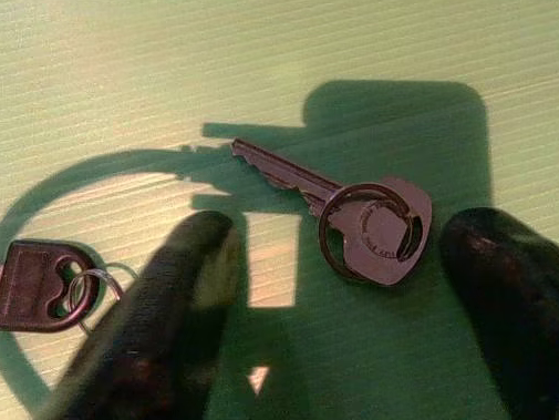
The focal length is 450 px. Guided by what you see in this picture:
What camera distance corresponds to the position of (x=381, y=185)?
103 millimetres

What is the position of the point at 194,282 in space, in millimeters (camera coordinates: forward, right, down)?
(75, -14, 12)

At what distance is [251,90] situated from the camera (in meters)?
0.116

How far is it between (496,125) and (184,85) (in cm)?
8.2

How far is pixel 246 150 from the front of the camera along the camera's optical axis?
0.360 feet

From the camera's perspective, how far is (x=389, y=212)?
0.335ft

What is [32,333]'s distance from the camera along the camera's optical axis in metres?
0.107

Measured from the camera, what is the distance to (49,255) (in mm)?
107

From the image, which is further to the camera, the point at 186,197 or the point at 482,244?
the point at 186,197

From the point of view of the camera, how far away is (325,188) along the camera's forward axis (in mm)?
106

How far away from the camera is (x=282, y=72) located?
0.117 meters

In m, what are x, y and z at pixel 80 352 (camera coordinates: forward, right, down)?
(0.066, -0.028, 0.020)

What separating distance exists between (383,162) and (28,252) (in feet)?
0.287

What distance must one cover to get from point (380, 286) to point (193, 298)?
50mm

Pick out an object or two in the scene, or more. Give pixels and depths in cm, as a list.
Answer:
- silver key (373, 229): 10.2 cm
- black-headed key (30, 285): 10.5 cm

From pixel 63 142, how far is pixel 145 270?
50 millimetres

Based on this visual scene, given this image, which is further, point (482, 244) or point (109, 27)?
point (109, 27)
